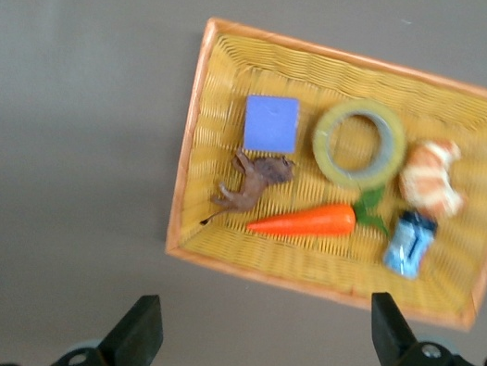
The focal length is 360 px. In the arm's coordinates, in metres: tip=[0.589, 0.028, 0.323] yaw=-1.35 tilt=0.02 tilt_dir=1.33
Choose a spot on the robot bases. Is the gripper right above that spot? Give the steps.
Robot bases: pixel (130, 345)
Going straight down, the gripper lands at: (285, 190)
Offset right in the picture ~ -0.043 m
Offset up in the picture ~ 0.006 m, ignoring height (the point only appears below the landing spot because of the viewpoint)
Picture right, in the arm's axes = (cos(yaw), sin(yaw)) = (cos(-1.35), sin(-1.35)) = (0.219, -0.976)
Picture up, in the arm's axes = (-sin(yaw), cos(yaw)) = (0.976, 0.219)
Move = offset right * picture right + offset up * picture up = -0.043 * (0.219, -0.976) + 0.006 * (0.976, 0.219) = (-0.004, 0.043) m
Target = tip + move = (0.589, 0.028) + (-0.004, 0.043) = (0.585, 0.071) m
Length of the move = sqrt((-0.004)**2 + 0.043**2) = 0.043 m
Lined up (within 0.02 m)? 0.043 >= 0.02, so no
